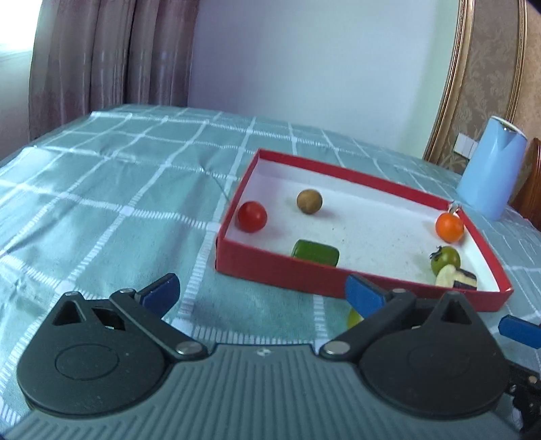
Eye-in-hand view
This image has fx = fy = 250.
depth check: the spot at pixel column 197, row 332 beyond the spot at pixel column 192, row 57?
no
depth check: the spot at pixel column 135, row 258 beyond the spot at pixel column 408, row 28?
no
depth check: the spot at pixel column 117, row 316 beyond the spot at pixel column 137, row 247?
no
